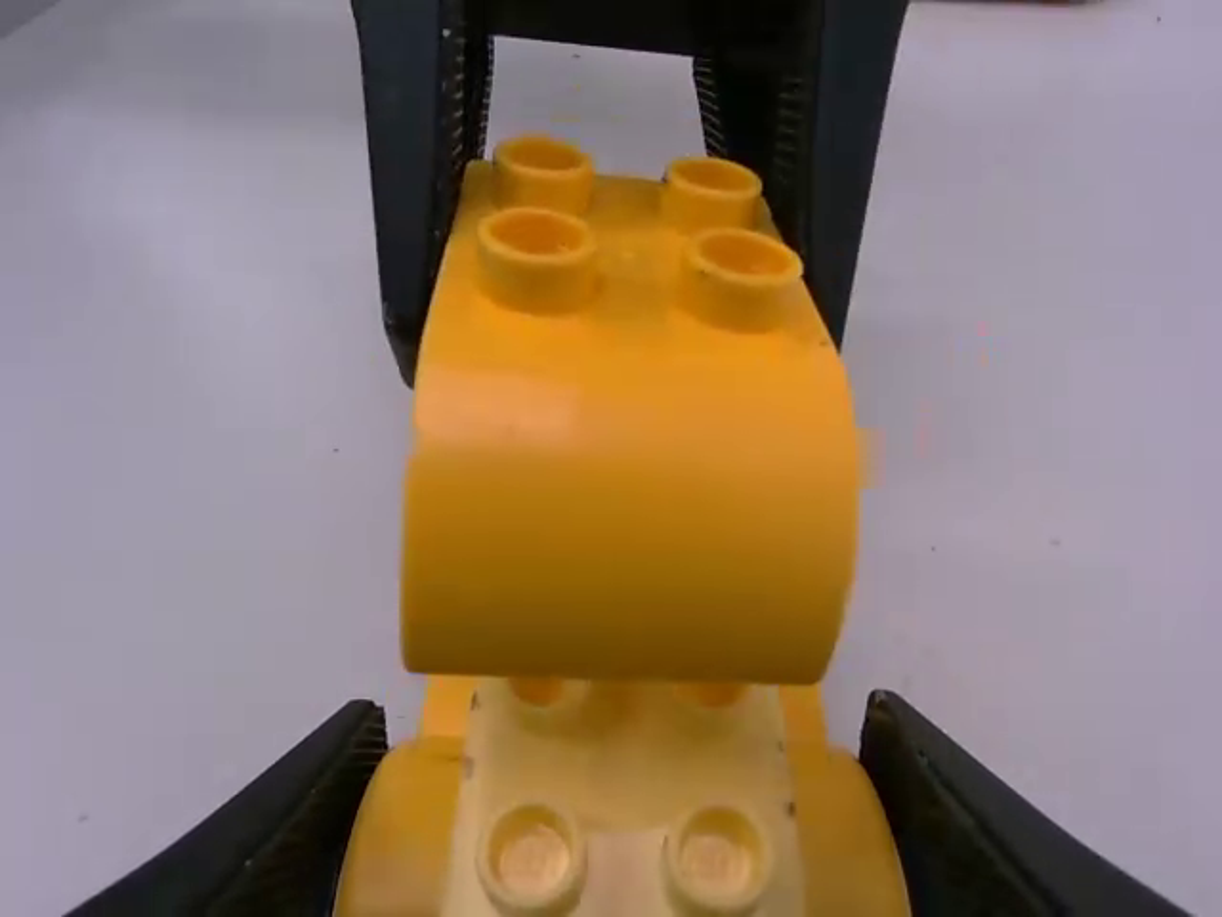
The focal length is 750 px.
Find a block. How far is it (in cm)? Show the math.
Position in the image: (634, 476)
Edges: (416, 402), (852, 423)
Size in the image = √((852 - 416)² + (423 - 402)²) = 437 px
Physical size ≈ 3.1 cm
Distance from the camera = focal length · physical size / size in the image = 750 · 3.1 / 437 = 5.3 cm
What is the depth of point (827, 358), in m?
0.058
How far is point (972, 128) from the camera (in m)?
0.247
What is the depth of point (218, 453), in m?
0.147
